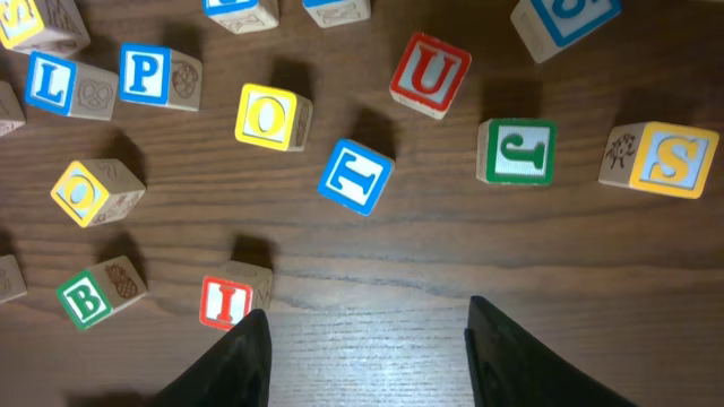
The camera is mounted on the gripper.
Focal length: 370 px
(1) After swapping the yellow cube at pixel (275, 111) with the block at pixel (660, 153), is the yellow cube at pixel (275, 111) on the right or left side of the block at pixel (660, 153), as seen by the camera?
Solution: right
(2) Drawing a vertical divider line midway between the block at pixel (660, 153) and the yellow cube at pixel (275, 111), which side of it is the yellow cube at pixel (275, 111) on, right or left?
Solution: left
